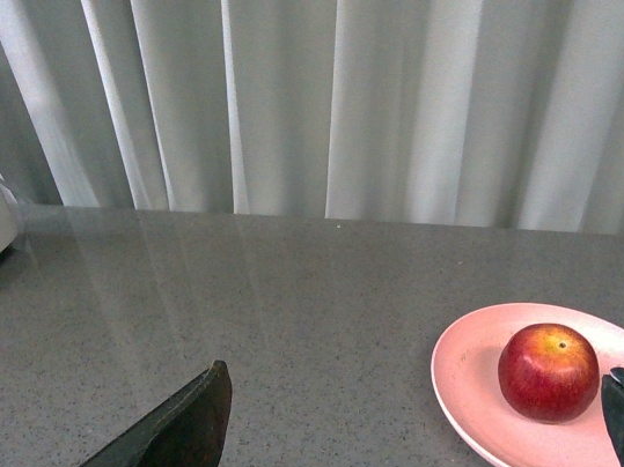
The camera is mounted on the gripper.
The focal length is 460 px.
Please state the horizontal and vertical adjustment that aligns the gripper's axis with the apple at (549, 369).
0.131 m right, 0.167 m down

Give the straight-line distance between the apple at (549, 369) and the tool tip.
0.291 m

